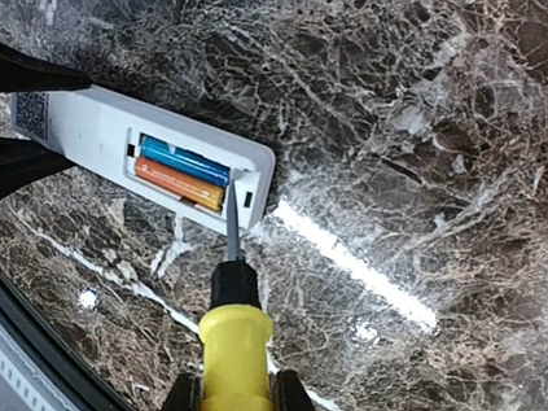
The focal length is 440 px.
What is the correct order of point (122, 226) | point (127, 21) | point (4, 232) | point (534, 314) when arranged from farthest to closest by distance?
point (4, 232)
point (122, 226)
point (127, 21)
point (534, 314)

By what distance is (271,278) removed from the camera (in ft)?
0.649

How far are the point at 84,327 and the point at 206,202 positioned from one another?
152 mm

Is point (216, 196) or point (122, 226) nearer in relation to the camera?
point (216, 196)

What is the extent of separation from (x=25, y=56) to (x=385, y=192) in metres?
0.164

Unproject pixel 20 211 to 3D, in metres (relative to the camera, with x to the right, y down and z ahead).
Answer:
(-0.166, 0.007, 0.258)

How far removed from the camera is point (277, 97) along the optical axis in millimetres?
173

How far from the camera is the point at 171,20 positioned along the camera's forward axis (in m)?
0.180

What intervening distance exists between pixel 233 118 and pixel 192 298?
0.094 metres

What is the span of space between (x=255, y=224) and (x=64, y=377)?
222 mm

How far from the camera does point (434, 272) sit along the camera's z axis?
16.9 cm

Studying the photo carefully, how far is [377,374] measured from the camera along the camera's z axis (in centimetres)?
19.1

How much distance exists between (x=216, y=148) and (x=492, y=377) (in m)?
0.154

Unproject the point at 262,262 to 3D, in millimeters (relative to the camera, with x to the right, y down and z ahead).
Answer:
(-5, 25, 197)

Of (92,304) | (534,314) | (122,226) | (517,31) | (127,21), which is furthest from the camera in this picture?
(92,304)

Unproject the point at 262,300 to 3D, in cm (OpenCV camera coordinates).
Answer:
(-0.5, 4.4, 20.3)

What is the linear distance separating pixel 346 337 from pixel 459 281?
0.056 metres

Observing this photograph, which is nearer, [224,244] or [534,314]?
[534,314]

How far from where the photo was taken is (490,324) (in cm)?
16.6

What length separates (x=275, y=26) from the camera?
164 millimetres

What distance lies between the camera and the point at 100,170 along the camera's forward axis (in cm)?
19.2

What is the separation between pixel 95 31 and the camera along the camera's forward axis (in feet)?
0.647
